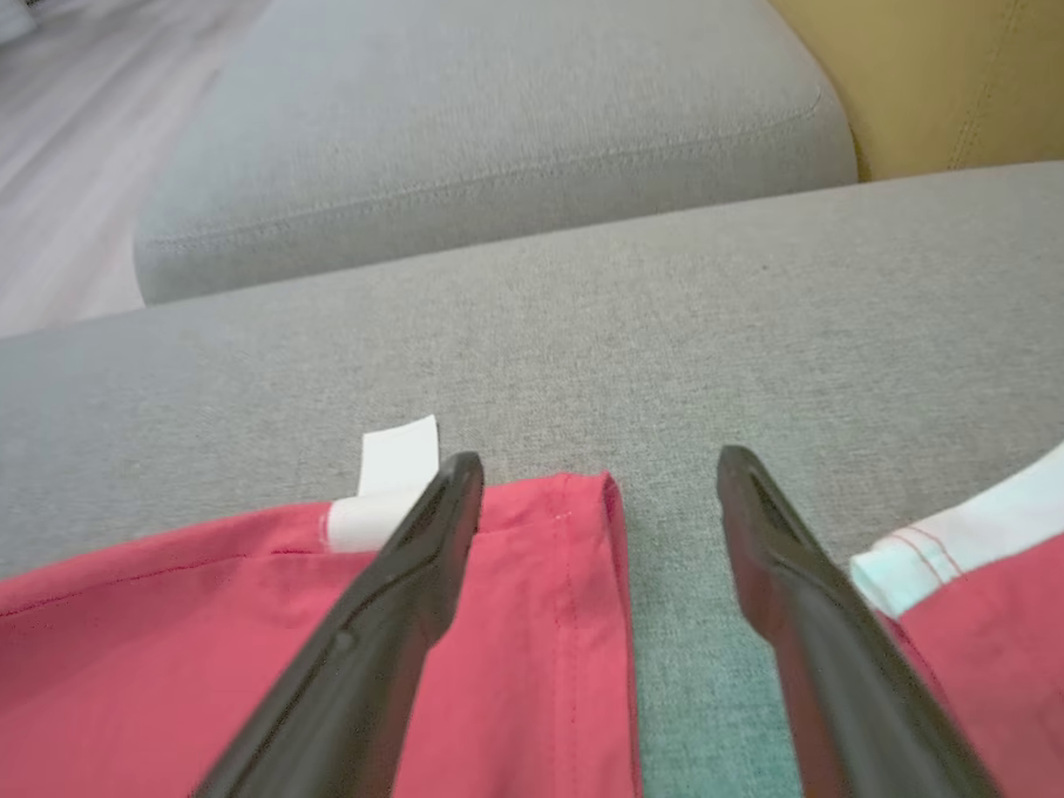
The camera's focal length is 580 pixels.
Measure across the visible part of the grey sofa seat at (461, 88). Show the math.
Real size ≈ 48.6 cm
Edges: (181, 137), (791, 31)
Size in pixels = √((791 − 181)² + (137 − 31)²) = 619 px
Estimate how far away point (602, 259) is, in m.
0.256
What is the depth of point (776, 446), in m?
0.173
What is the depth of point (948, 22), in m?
0.333
